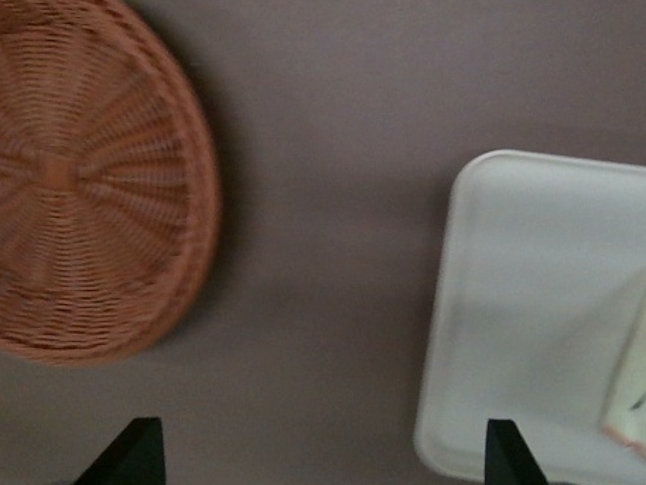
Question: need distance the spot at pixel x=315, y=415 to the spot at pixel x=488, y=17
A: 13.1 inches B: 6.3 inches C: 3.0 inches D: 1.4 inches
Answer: A: 13.1 inches

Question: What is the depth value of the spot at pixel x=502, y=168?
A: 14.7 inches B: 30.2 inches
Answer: A: 14.7 inches

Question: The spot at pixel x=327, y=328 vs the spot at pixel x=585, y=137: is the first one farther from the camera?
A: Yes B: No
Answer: A: Yes

